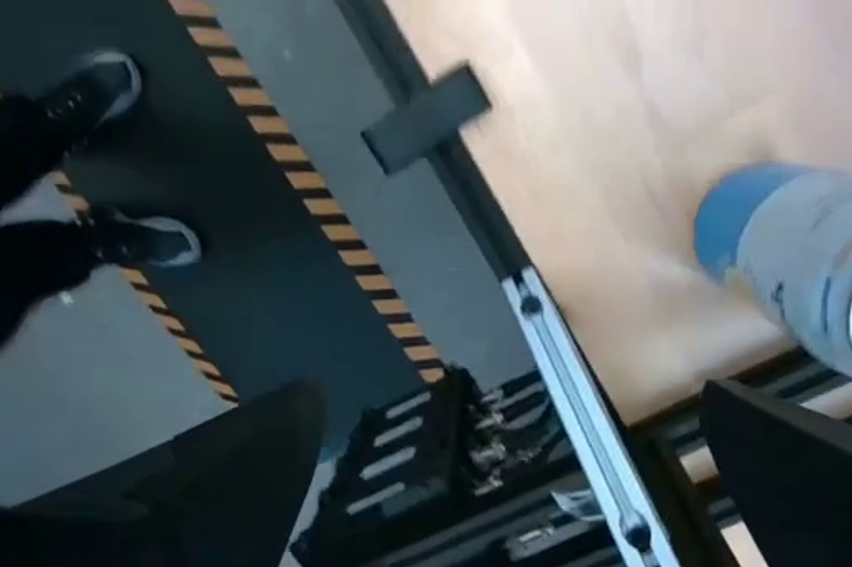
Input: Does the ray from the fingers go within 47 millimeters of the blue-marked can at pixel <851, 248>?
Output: nope
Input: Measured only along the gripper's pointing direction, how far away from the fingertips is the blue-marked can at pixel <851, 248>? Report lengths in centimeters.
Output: 6 centimeters
